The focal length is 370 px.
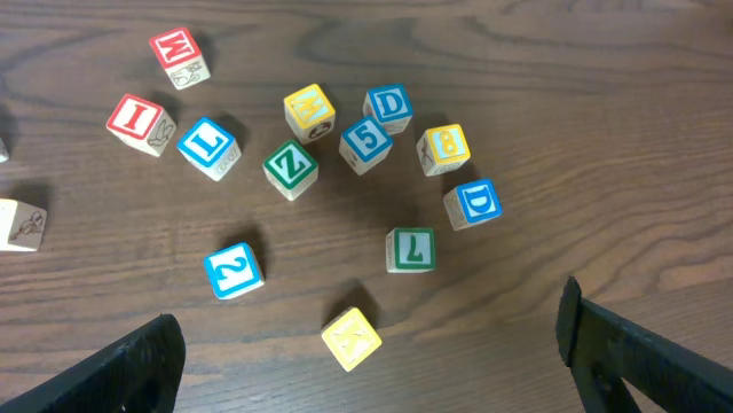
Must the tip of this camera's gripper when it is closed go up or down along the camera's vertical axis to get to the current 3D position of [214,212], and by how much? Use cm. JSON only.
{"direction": "up", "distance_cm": 2.9}

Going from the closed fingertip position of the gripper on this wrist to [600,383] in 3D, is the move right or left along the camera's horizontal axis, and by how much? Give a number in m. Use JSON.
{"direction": "right", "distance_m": 0.053}

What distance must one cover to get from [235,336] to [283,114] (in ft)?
0.59

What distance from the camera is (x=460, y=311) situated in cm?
29.5

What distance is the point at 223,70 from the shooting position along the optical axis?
31.7cm

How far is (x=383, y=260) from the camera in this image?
296 mm

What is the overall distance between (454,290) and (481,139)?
0.14 m

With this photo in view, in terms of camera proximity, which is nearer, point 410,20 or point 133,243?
point 133,243

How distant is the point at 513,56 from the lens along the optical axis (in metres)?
0.37

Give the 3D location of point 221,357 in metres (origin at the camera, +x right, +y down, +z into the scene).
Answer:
(-0.100, 0.108, 0.261)

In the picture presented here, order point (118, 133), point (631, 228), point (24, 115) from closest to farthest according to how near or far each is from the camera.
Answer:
point (118, 133) < point (24, 115) < point (631, 228)

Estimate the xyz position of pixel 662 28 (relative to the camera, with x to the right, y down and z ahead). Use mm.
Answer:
(334, -197, 411)

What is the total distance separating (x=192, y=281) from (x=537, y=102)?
344 millimetres

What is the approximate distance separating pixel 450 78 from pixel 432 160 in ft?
0.34

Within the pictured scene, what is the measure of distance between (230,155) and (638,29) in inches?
17.71

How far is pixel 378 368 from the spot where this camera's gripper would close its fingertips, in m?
0.20

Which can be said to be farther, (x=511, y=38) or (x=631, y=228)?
(x=511, y=38)

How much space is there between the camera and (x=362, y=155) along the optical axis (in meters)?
0.28

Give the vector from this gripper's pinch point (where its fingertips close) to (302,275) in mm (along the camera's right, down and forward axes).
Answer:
(-46, 19, 189)

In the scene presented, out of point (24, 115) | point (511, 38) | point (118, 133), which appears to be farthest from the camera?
point (511, 38)

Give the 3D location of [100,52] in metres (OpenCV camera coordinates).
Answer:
(-0.217, -0.126, 0.304)

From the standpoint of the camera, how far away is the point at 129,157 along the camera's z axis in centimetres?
28.6

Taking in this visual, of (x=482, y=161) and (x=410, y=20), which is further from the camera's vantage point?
(x=410, y=20)

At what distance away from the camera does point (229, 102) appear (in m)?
0.31

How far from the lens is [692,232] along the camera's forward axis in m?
0.35

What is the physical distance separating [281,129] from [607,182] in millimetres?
304

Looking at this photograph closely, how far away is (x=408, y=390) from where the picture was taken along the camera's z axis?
0.898ft
